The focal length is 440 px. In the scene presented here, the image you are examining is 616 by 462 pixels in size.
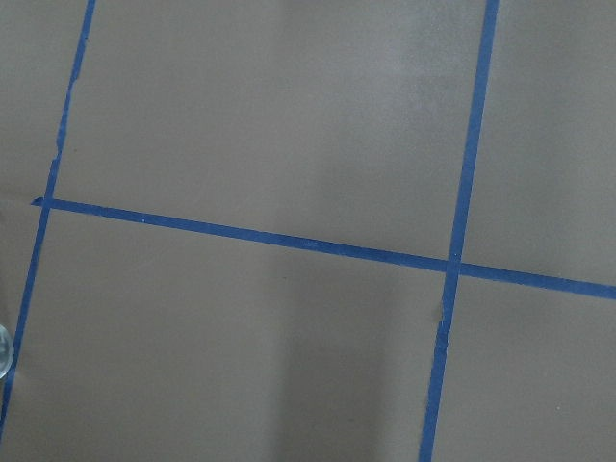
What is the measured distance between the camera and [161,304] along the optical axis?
1.364ft

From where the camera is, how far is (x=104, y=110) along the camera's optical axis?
0.451 metres

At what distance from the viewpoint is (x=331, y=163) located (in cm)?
39.6

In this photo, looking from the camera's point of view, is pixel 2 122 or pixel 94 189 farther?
pixel 2 122

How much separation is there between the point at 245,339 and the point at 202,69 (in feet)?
0.852

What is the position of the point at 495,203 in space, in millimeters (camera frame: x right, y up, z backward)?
(152, 21, -364)

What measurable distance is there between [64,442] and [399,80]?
458 millimetres

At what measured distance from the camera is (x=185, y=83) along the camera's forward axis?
0.434 metres

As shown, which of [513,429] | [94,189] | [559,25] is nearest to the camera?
[513,429]

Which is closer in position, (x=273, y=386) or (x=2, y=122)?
(x=273, y=386)

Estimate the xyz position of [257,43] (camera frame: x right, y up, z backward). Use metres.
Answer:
(-0.049, 0.176, -0.422)

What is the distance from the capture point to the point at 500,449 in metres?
0.345

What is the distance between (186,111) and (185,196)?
8.4cm

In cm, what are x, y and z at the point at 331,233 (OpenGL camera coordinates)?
(2.0, -0.3, -38.9)

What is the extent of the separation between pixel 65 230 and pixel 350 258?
0.287m

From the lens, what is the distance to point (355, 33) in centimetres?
40.3

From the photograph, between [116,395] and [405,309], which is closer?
[405,309]

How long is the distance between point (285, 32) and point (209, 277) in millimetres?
240

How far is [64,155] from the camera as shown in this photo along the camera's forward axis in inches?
17.92

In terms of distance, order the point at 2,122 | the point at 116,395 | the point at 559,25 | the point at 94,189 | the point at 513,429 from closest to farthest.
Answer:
the point at 513,429
the point at 559,25
the point at 116,395
the point at 94,189
the point at 2,122

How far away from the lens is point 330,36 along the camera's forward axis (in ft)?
1.338

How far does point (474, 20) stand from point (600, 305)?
25.5 cm

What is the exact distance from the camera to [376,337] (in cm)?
37.3
